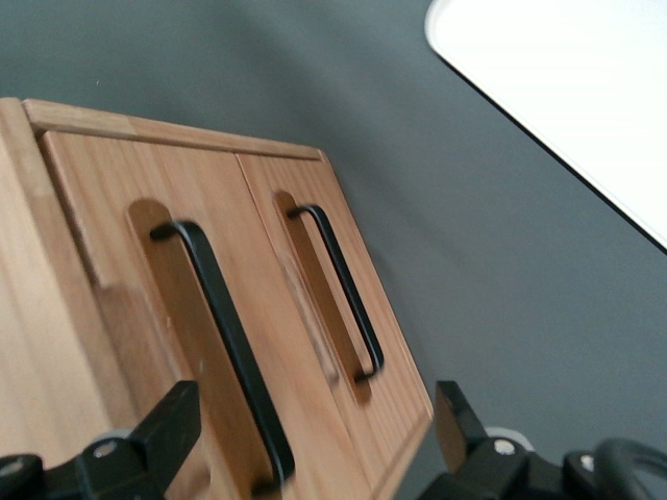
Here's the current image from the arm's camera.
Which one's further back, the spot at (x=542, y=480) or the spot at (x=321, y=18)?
The spot at (x=321, y=18).

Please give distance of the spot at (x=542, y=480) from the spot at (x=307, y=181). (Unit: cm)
34.5 cm.

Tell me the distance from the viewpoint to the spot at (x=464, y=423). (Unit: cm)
10.9 cm.

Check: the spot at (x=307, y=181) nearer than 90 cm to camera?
Yes.

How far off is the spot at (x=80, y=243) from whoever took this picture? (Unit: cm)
17.8 cm.

